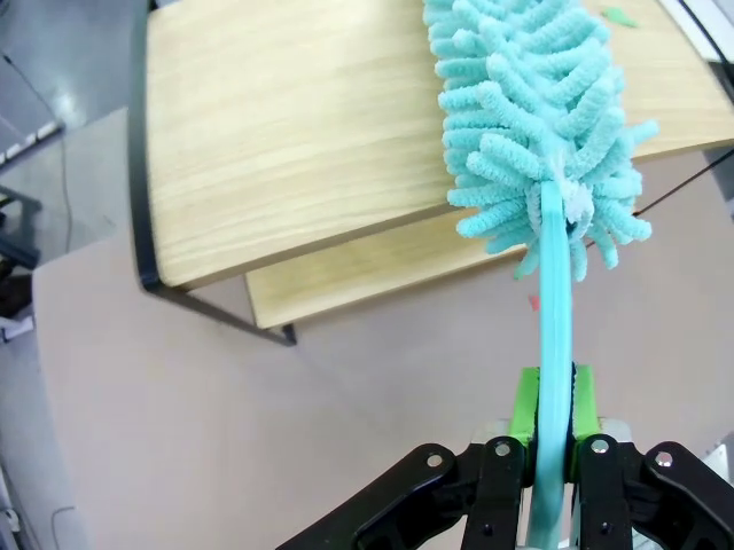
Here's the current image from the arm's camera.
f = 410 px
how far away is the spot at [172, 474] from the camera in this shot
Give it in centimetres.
40.4 cm
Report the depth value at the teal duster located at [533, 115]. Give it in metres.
0.143 m
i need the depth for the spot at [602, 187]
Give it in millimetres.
147 mm
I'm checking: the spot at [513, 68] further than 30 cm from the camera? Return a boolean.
False
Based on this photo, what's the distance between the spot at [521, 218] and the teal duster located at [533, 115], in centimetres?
4.3 cm
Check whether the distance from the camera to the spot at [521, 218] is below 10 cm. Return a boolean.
False
